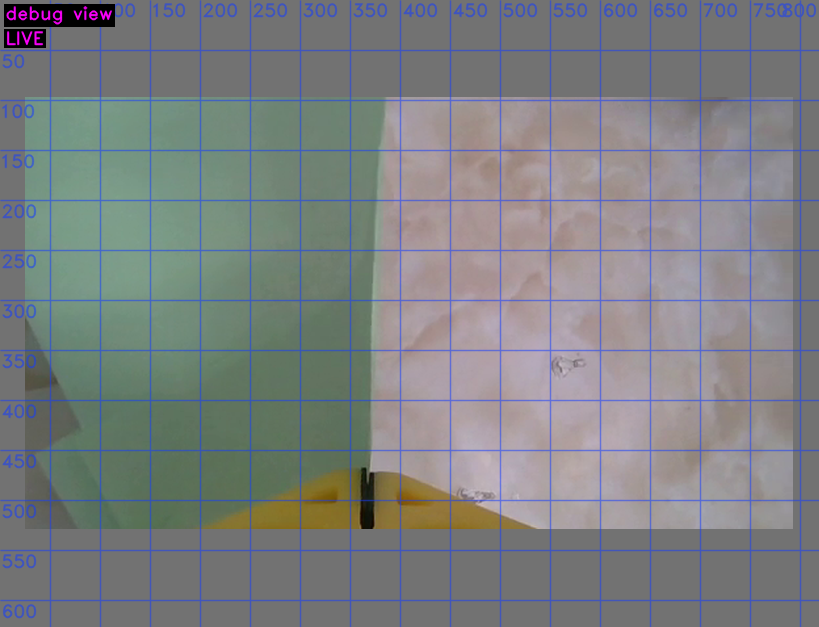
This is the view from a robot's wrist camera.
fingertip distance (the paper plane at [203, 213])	78 millimetres
